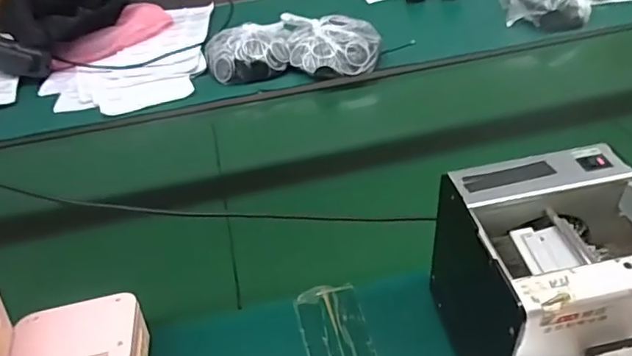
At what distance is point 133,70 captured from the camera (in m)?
0.885

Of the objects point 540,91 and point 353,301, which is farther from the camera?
point 540,91

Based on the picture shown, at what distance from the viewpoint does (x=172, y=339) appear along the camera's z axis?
18.70 inches

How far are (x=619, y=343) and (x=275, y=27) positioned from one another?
2.301 feet

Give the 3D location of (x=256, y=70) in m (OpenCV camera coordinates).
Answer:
(-0.091, -0.164, 0.828)

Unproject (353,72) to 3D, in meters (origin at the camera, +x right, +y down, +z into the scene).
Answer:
(0.057, -0.159, 0.815)

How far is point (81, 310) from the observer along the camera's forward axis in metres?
0.437

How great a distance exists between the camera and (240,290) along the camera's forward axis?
52.8 cm

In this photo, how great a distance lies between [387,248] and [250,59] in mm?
420

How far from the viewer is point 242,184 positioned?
671mm

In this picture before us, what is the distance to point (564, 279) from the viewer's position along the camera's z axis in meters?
0.308

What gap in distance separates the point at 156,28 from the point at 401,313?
0.765m

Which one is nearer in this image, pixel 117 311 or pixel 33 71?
pixel 117 311

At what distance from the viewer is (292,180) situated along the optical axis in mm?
692

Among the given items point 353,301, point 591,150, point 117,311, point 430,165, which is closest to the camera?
point 591,150

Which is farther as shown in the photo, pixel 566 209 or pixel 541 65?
pixel 541 65

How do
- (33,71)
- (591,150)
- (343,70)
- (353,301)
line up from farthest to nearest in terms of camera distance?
(33,71) → (343,70) → (353,301) → (591,150)

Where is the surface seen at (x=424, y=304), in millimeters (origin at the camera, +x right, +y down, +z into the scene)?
(94, 110, 470)

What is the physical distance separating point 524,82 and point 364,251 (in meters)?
0.530

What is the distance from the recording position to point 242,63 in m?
0.823

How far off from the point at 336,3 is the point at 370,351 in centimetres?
80.1

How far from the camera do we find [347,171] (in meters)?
0.712

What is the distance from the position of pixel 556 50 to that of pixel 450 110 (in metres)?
0.229
